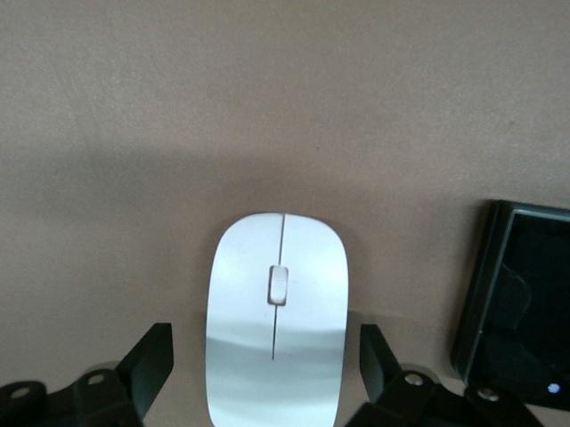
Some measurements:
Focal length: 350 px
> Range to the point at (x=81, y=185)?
155 mm
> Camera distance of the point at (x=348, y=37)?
137 mm
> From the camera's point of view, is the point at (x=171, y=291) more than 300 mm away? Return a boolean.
false
